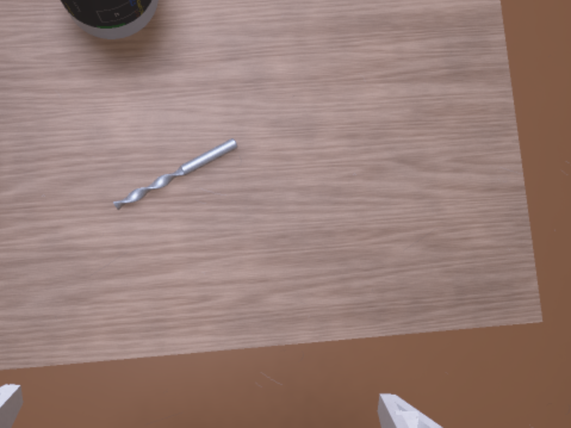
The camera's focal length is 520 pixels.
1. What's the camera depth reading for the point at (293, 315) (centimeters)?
32.2 cm
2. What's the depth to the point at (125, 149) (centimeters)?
32.0 cm
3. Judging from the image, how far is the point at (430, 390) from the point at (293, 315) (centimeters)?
9.7 cm
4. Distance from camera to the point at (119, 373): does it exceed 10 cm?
Yes
